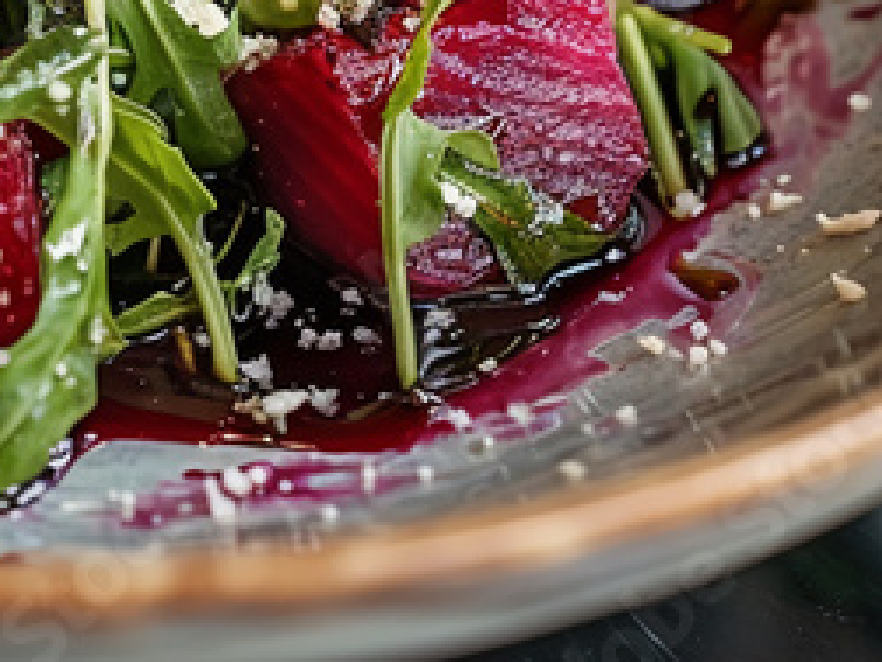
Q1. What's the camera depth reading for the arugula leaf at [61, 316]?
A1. Approx. 35.8 centimeters.

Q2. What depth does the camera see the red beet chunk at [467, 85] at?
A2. Approx. 38.4 centimeters.

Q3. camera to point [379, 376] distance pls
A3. Approx. 37.7 centimeters.

